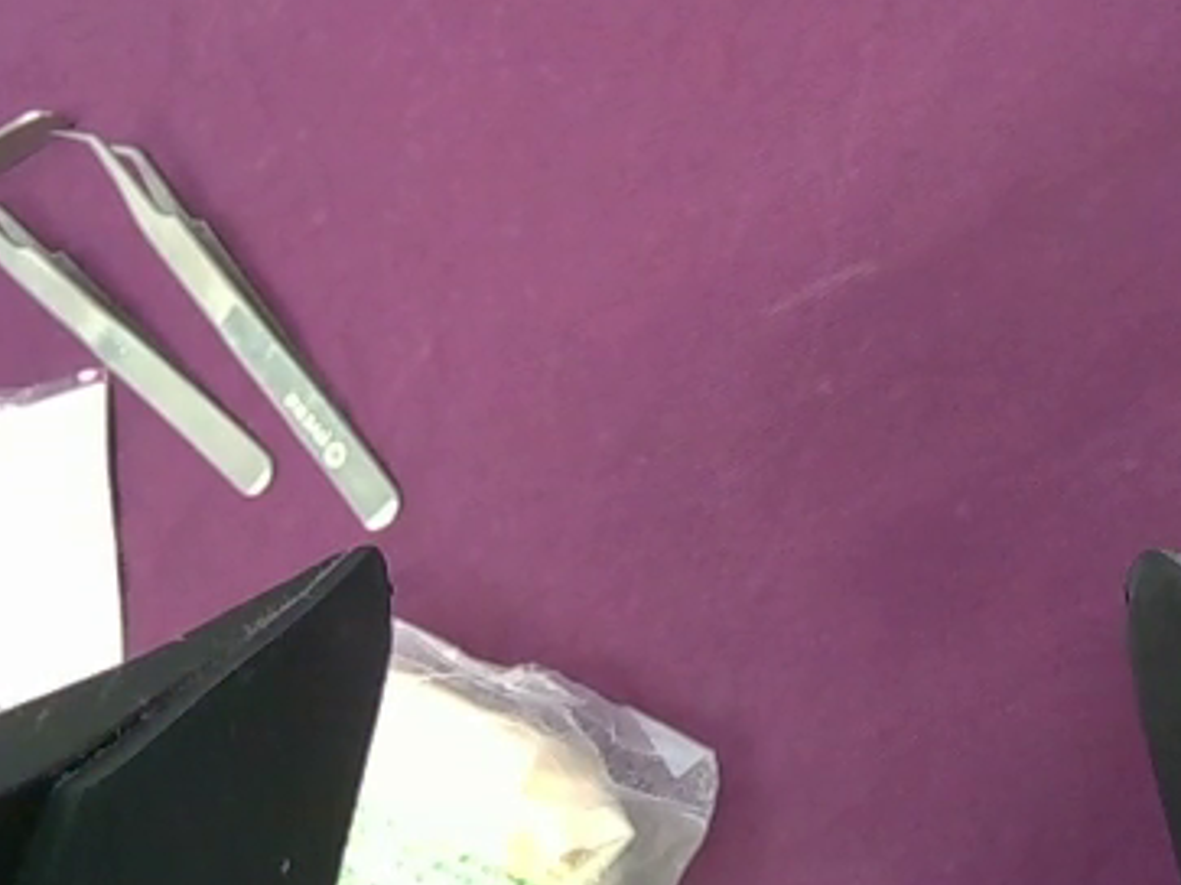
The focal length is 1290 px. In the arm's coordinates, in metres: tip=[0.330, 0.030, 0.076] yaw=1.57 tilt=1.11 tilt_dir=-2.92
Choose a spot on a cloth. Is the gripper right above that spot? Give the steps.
Cloth: at (811, 102)
Spot straight below the gripper: (907, 608)
Gap right in the image ≈ -0.014 m
Gap up in the image ≈ 0.087 m
Image right, in the arm's axes = (cos(yaw), sin(yaw)) = (cos(1.57), sin(1.57)) = (0.001, 1.000)
Image up, in the arm's axes = (-sin(yaw), cos(yaw)) = (-1.000, 0.001)
Move = gap right × image right + gap up × image up = -0.014 × (0.001, 1.000) + 0.087 × (-1.000, 0.001) = (-0.087, -0.014) m
Goal = tip + move = (0.330, 0.030) + (-0.087, -0.014) = (0.243, 0.016) m
Distance to move = √((-0.087)² + (-0.014)²) = 0.088 m
Lined up (within 0.02 m)? 0.088 ≥ 0.02, so no
